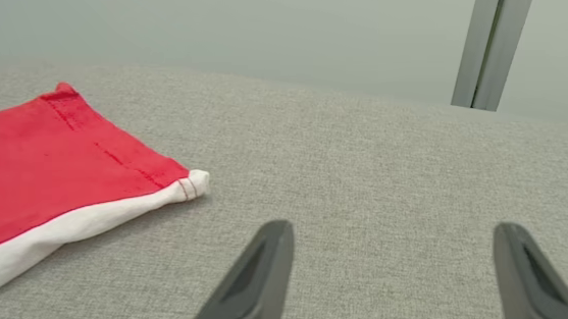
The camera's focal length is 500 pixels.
Input: I need to know which is nearer the camera, the point at (57, 252) or the point at (38, 81).
Output: The point at (57, 252).
Input: Find the distance between the point at (8, 114) and the camera. Use millimetres.
Output: Approximately 359mm.
Input: Give me the range from the camera to the point at (229, 301). Use millimetres.
Output: Approximately 83mm.
Input: i need the depth for the point at (418, 91)
Use millimetres.
Output: Approximately 764mm.
